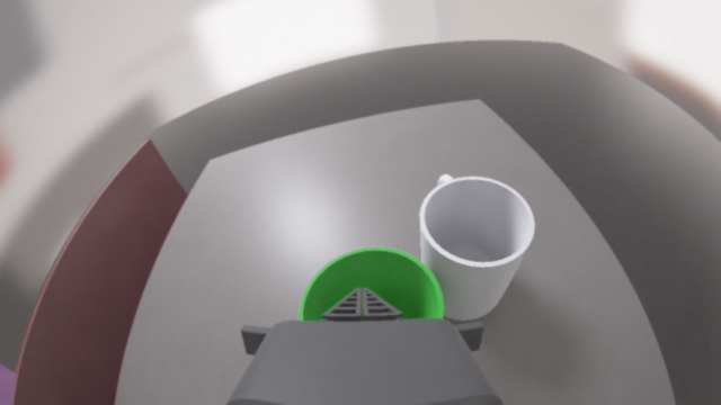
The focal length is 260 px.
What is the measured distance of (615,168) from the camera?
40.03 inches

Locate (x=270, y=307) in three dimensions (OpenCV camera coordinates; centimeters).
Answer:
(-9.3, 11.0, 24.3)

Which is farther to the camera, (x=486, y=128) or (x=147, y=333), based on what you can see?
(x=486, y=128)

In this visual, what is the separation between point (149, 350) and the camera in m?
0.212

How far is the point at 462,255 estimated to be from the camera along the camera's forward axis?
0.783 ft

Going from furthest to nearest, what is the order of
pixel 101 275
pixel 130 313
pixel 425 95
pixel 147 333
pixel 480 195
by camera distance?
pixel 425 95 → pixel 130 313 → pixel 101 275 → pixel 147 333 → pixel 480 195

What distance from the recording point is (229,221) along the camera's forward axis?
0.359m

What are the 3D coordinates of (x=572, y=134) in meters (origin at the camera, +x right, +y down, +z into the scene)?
(1.469, -0.471, 1.316)

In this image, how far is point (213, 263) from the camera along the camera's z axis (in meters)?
0.302

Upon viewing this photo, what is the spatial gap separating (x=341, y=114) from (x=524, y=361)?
2.131 m

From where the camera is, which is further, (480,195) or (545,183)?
(545,183)

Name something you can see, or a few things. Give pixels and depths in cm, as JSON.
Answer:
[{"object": "cup", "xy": [381, 278], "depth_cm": 19.5}, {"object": "mug", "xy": [473, 235], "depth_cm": 22.9}]

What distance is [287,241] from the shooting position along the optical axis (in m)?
0.306

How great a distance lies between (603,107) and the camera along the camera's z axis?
4.965 ft

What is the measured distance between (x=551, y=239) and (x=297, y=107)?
258.6 centimetres

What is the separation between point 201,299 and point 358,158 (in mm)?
308

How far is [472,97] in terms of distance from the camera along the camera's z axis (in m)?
1.900

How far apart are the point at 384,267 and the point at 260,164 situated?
0.362 meters
